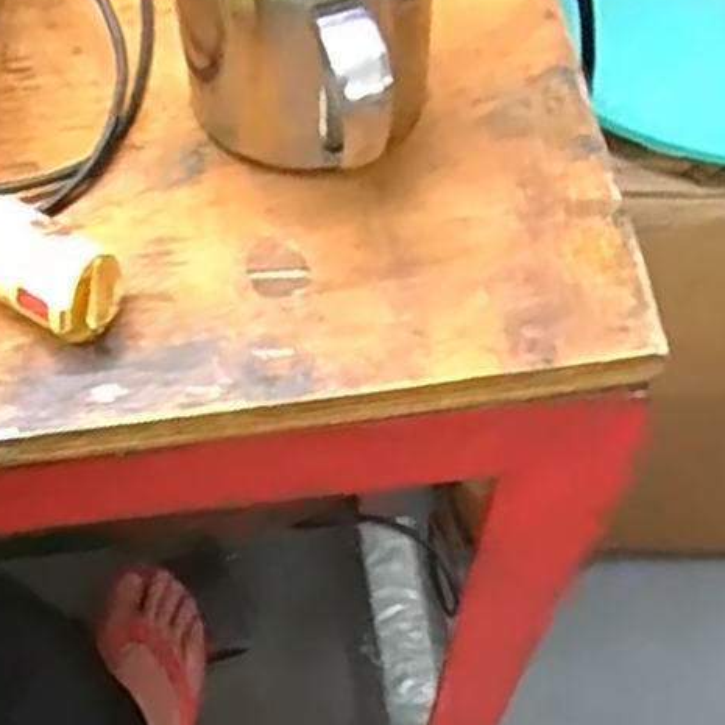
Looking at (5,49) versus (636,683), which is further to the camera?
(636,683)

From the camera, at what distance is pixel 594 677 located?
1.047 metres

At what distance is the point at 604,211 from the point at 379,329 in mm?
72

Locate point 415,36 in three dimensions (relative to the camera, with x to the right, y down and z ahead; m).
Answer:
(0.014, -0.089, 0.327)

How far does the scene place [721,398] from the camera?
81.2cm

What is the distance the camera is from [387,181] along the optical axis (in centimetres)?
33.1

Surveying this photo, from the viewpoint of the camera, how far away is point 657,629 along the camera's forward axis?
1.045 metres

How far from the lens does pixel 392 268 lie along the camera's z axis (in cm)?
31.4

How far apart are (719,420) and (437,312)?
1.902 ft

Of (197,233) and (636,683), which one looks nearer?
(197,233)

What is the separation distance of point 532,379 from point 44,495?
0.444 ft

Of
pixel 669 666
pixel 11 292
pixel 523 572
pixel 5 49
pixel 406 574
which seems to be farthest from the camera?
pixel 669 666

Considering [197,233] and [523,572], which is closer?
[197,233]

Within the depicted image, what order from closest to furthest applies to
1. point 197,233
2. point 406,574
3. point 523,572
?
point 197,233
point 523,572
point 406,574

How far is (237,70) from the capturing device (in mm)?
338

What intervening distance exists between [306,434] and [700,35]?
0.581 m

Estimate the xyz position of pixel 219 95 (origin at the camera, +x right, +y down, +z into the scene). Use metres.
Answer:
(-0.042, -0.077, 0.339)

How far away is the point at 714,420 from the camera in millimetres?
833

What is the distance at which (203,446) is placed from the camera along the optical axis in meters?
0.302

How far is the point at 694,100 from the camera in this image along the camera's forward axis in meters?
0.798

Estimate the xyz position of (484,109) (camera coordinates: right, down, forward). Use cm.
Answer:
(3.5, -7.3, 34.4)

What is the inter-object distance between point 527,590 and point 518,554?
0.043 m
